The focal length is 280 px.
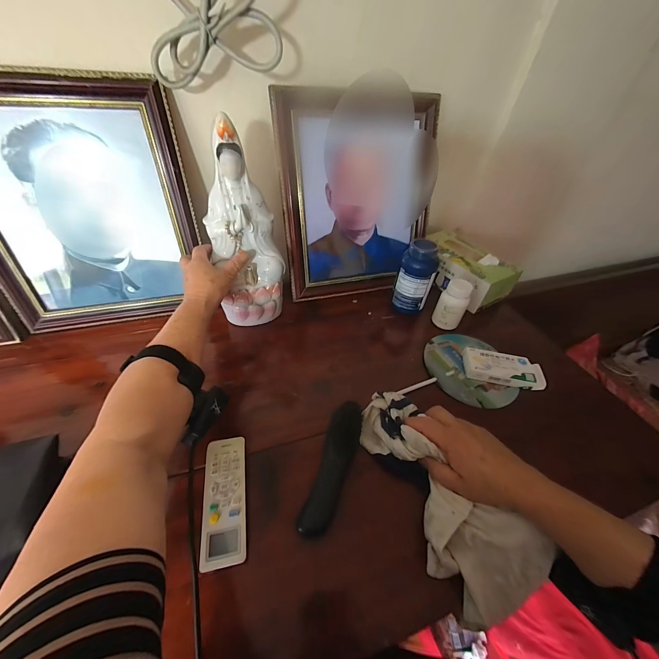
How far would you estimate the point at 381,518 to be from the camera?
0.344 m

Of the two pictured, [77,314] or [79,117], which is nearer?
[79,117]

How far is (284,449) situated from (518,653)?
1206mm

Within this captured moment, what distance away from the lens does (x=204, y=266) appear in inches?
16.50

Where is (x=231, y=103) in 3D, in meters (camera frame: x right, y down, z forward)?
(-0.159, -0.368, 0.455)

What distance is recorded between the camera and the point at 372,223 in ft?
1.973

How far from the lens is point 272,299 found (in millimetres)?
530

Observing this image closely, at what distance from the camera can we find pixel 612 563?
0.244 metres

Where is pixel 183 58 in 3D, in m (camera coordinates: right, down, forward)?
(-0.209, -0.389, 0.401)

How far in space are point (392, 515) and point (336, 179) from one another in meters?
0.559

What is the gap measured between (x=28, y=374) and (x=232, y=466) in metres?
0.436

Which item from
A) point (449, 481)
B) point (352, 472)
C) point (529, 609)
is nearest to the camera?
point (449, 481)

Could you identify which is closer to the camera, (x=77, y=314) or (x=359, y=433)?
(x=359, y=433)

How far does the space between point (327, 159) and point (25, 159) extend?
1.510 feet

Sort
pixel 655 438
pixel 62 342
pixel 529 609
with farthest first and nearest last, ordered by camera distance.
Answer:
pixel 529 609 > pixel 62 342 > pixel 655 438

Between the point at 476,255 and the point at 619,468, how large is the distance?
0.477 metres

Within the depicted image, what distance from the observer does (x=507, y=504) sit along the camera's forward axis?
301mm

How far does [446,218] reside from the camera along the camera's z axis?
88.7 centimetres

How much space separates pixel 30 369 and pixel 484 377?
0.790 m

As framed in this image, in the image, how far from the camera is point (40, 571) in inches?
6.41

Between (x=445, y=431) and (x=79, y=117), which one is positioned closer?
(x=445, y=431)

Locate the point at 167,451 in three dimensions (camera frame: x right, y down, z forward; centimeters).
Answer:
(-15.4, 11.6, 26.7)

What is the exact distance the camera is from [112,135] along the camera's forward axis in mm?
421
